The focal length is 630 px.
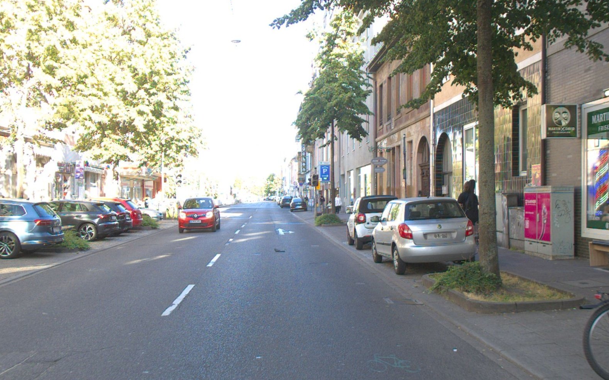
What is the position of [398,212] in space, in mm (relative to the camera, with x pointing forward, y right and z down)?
(13270, 1974, 448)

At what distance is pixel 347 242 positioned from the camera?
21025 mm

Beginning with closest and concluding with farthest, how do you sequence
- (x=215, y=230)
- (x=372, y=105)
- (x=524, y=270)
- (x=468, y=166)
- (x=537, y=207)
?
(x=524, y=270)
(x=537, y=207)
(x=468, y=166)
(x=215, y=230)
(x=372, y=105)

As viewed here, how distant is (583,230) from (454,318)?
678 cm

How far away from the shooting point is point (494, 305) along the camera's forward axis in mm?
8357

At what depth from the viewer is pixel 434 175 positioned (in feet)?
82.7

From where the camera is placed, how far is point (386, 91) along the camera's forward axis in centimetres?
3542

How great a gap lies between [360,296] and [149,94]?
2094 centimetres

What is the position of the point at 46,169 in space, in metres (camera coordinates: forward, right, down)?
(35.02, -14.65, -1.12)

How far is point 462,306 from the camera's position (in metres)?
8.85

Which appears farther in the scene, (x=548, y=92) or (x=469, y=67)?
(x=548, y=92)

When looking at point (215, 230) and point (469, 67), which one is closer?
point (469, 67)

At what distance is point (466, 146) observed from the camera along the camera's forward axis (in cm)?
2158

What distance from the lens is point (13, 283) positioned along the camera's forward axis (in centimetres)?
1160

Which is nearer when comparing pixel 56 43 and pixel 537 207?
pixel 537 207

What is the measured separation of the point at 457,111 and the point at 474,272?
13.2 m

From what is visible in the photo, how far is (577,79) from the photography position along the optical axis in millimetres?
13861

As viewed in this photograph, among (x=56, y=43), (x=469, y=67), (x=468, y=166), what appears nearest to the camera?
(x=469, y=67)

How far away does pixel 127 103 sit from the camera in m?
28.6

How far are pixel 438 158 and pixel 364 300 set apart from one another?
53.4 ft

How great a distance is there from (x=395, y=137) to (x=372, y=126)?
627cm

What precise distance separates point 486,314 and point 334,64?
25.8m

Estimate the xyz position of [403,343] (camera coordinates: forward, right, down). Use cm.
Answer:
(674, 107, 158)
